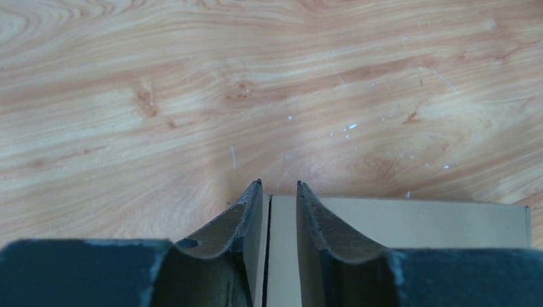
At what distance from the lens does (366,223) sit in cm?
24.1

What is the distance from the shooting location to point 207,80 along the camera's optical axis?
28.8 centimetres

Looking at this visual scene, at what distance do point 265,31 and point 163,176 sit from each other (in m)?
0.18

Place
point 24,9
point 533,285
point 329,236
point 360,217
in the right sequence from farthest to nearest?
1. point 24,9
2. point 360,217
3. point 329,236
4. point 533,285

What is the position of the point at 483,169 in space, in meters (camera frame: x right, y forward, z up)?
(0.256, 0.339, -0.019)

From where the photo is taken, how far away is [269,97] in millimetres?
298

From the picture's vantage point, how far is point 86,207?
25.9 cm

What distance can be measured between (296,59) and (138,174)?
0.633 ft

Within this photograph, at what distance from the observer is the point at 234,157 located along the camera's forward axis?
28.6 cm

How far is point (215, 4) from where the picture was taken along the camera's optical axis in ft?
0.97

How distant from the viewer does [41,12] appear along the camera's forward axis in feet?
0.87

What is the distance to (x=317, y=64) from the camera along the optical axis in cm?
31.1

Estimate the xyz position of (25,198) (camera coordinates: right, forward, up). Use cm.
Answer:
(-20.7, 25.1, -3.8)

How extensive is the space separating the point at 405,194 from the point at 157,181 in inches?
10.15

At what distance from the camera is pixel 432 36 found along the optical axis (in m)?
0.34

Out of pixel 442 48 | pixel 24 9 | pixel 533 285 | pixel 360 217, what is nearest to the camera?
pixel 533 285

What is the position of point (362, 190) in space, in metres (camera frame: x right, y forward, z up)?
(0.097, 0.307, -0.039)

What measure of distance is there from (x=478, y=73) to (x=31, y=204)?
0.49 m

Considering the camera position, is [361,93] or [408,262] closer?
[408,262]

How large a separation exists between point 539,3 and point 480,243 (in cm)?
35.8

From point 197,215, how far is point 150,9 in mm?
204

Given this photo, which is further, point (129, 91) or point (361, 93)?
point (361, 93)

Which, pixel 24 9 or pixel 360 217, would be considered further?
pixel 24 9
